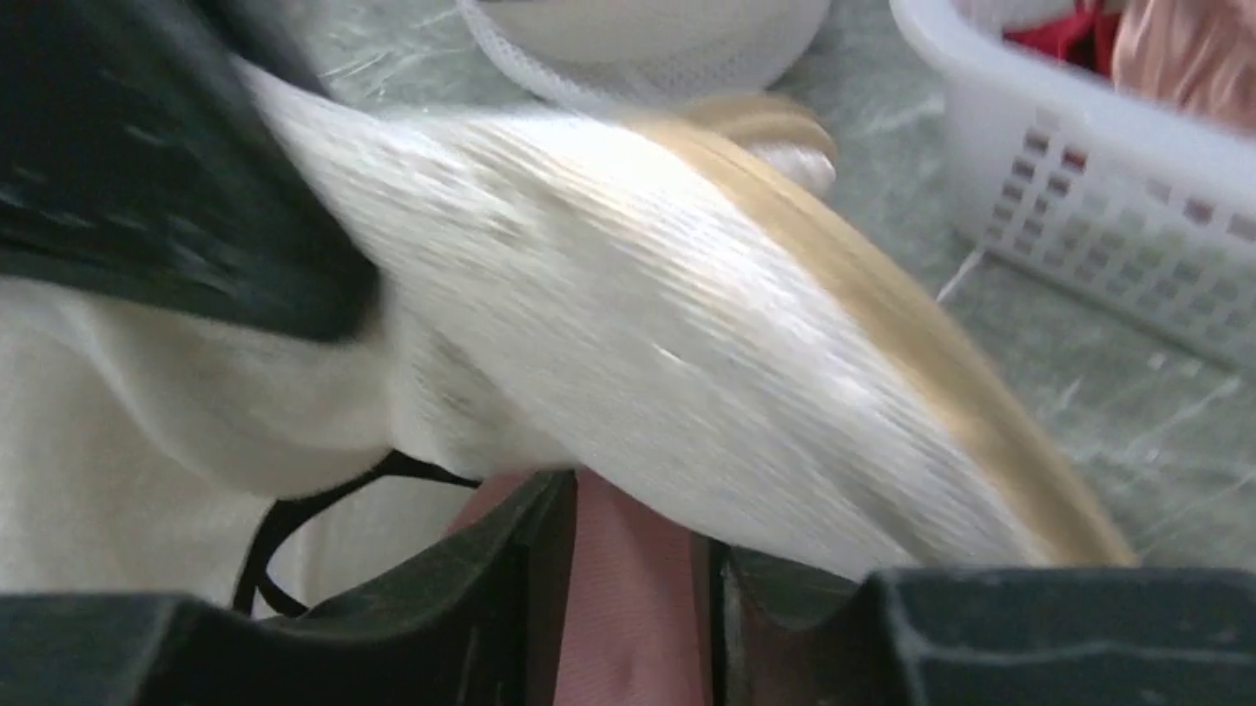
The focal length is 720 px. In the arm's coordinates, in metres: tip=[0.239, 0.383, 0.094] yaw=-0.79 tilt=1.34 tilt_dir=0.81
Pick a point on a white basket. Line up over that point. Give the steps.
White basket: pixel (1171, 218)
Where the gripper would land: (630, 481)
Gap right in the image ≈ 0.137 m
Gap up in the image ≈ 0.073 m
Image right, in the arm's axes = (cos(yaw), sin(yaw)) = (cos(-0.79), sin(-0.79)) = (0.704, -0.710)
Image up, in the arm's axes = (-sin(yaw), cos(yaw)) = (0.710, 0.704)
Move = gap right × image right + gap up × image up = 0.137 × (0.704, -0.710) + 0.073 × (0.710, 0.704) = (0.148, -0.046) m
Goal = tip + move = (0.239, 0.383) + (0.148, -0.046) = (0.387, 0.337) m
Length of the move = √(0.148² + (-0.046)²) = 0.155 m
Lined up already (within 0.02 m)? 0.155 ≥ 0.02, so no
